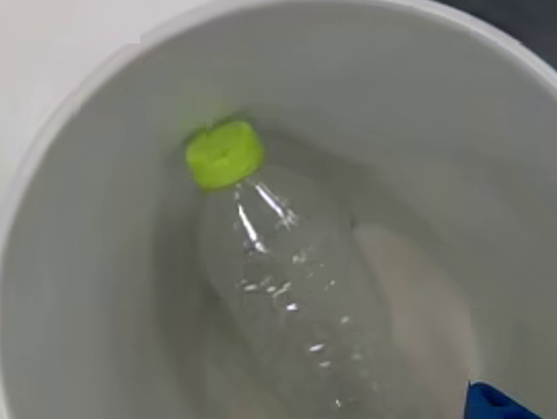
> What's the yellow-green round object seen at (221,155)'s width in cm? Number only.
3
